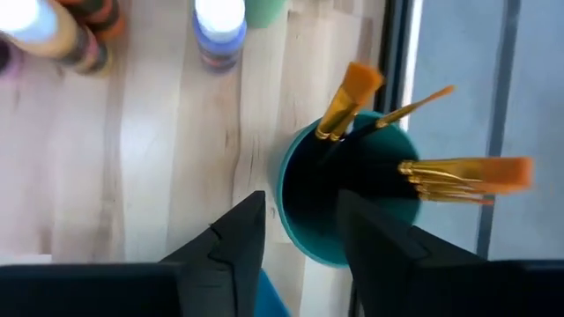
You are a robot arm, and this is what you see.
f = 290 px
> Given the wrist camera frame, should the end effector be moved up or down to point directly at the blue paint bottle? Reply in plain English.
Shift up.
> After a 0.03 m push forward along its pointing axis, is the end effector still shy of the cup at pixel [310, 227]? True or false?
true
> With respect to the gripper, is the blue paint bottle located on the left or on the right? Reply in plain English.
The answer is left.
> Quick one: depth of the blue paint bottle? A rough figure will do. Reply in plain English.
About 0.16 m from the camera.
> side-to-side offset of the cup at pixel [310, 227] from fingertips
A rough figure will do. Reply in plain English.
Maybe 0.01 m right.
